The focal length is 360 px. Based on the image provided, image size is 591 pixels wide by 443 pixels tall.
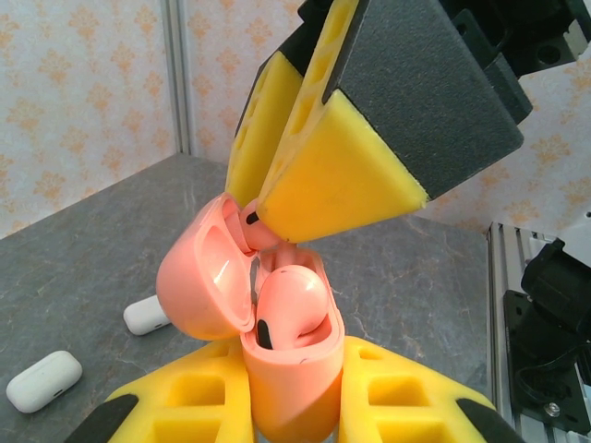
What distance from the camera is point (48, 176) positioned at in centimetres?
63.2

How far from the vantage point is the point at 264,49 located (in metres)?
0.737

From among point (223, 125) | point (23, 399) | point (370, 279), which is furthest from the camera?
point (223, 125)

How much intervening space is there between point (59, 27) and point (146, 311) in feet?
1.619

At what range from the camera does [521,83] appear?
0.581 metres

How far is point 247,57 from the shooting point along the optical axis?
0.759 metres

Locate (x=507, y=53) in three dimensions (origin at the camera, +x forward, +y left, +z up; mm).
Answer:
(110, -66, 52)

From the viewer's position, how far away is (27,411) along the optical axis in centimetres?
33.4

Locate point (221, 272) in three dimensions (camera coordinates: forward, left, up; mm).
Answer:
(74, 14, -10)

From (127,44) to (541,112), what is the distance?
76.0cm

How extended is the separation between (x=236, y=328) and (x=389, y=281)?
504 millimetres

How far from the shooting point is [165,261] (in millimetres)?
67

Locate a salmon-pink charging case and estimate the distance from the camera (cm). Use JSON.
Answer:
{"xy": [294, 369], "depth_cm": 6.4}

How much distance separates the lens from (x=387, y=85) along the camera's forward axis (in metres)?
0.076

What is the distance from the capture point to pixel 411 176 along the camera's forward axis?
82 millimetres

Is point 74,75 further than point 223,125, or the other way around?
point 223,125

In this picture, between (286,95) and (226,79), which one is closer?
(286,95)

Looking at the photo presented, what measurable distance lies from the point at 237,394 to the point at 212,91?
85.4 cm
